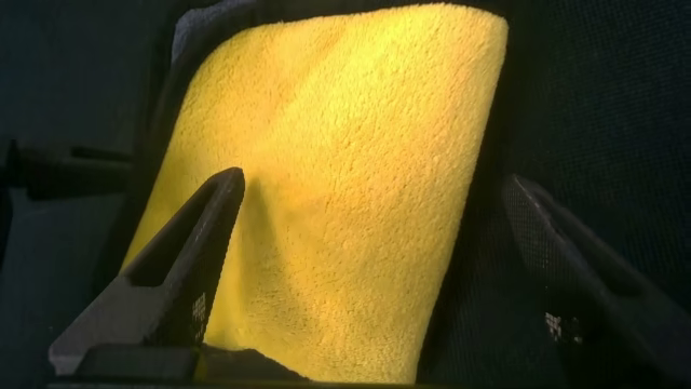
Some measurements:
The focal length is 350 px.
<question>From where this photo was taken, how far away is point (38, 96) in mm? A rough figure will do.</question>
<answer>237</answer>
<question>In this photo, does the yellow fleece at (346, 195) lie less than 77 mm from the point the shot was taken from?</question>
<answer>No.</answer>
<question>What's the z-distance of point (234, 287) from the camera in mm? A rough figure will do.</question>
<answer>132</answer>
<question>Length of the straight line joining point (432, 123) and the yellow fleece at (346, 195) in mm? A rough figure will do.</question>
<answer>35</answer>
